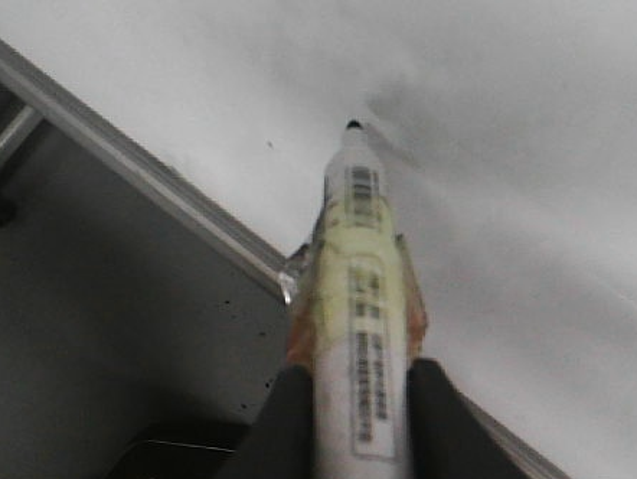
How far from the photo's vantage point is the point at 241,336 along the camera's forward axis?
1136 mm

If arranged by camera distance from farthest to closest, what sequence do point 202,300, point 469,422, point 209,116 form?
point 202,300
point 209,116
point 469,422

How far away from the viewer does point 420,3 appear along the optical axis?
162 mm

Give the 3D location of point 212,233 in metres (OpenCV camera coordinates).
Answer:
(-0.040, -0.003, 0.271)

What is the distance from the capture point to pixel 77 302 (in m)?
1.19

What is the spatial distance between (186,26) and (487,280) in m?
0.12

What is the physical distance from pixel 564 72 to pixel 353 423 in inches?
3.70

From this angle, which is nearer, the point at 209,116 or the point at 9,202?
the point at 209,116

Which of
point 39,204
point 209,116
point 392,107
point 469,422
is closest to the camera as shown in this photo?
point 469,422

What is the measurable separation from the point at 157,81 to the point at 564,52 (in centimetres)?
14.7

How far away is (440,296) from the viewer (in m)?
0.22

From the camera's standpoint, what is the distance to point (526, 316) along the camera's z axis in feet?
0.66

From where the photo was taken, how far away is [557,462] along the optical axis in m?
0.23

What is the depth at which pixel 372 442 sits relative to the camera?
9.3cm

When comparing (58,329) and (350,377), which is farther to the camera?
(58,329)

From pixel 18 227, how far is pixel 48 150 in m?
0.14

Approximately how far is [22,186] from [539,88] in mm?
1225

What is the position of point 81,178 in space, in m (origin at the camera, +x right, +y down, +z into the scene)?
(-0.402, -0.105, 1.232)

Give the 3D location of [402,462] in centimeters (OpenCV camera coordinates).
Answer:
(1.1, 2.9, 9.3)

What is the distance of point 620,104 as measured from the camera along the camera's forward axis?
145 millimetres

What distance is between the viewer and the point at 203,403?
1.13 metres

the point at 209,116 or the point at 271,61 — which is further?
the point at 209,116

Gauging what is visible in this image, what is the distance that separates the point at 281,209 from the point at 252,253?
2.8 cm
